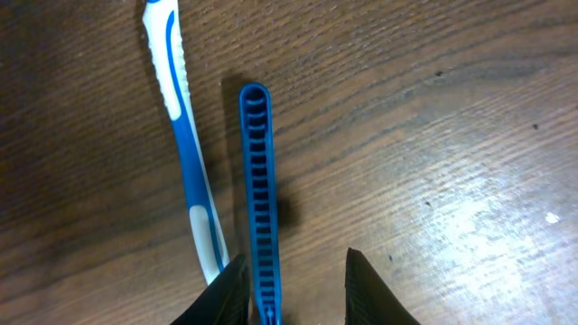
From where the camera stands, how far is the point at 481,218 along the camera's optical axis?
0.392 ft

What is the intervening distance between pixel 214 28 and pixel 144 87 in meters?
0.03

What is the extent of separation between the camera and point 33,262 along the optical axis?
12.1 cm

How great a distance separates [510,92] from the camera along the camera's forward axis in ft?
0.36

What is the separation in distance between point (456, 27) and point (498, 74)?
0.02m

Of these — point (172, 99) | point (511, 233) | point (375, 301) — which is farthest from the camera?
point (511, 233)

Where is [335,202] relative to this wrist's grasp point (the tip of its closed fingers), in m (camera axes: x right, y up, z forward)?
(0.020, 0.018, 0.023)

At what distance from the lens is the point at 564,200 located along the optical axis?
0.12 meters

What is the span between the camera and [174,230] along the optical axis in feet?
0.39

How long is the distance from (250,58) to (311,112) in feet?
0.10

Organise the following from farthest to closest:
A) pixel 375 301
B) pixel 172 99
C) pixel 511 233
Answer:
pixel 511 233, pixel 172 99, pixel 375 301

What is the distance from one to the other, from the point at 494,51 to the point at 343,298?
4.49 inches

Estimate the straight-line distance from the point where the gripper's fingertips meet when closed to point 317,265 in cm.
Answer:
3.2

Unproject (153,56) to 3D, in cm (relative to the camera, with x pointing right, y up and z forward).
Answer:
(-4.4, 3.5, 9.7)

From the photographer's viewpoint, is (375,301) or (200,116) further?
(200,116)

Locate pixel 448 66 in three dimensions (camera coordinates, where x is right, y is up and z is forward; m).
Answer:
(0.060, 0.036, 0.109)

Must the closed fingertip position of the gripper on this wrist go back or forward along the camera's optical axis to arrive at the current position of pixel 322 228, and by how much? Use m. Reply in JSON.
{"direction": "forward", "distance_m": 0.025}

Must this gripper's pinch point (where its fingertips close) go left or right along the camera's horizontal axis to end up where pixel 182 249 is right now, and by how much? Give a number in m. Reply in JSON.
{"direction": "left", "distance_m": 0.042}

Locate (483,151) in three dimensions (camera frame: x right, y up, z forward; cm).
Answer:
(7.8, 0.4, 11.5)

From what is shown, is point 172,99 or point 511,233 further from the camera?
point 511,233

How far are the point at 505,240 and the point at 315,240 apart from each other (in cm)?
8.0

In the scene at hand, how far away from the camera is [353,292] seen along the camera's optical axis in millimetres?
79

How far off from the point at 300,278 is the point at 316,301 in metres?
0.01

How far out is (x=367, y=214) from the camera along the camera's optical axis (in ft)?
0.39

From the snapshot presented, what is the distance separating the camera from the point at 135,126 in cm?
11.1

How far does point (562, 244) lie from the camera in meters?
0.12
